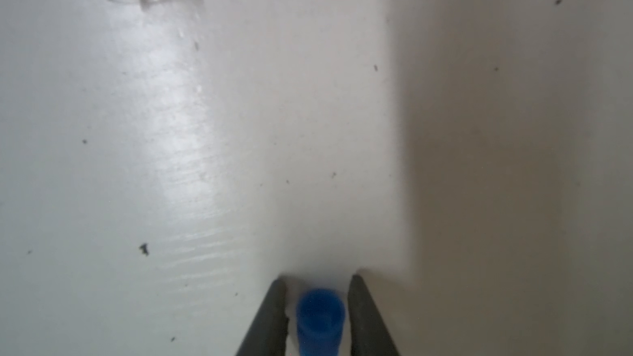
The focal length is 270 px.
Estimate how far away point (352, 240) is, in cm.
9.6
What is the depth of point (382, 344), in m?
0.067
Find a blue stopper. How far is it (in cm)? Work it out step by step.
Location: (319, 306)
Edge pixels: (297, 329), (342, 329)
Apparent size = 342 - 297 = 45 px
Actual size ~ 1.5 cm
Distance from the camera = focal length * actual size / apparent size = 270 * 1.5 / 45 = 9.0 cm
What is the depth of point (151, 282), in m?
0.092
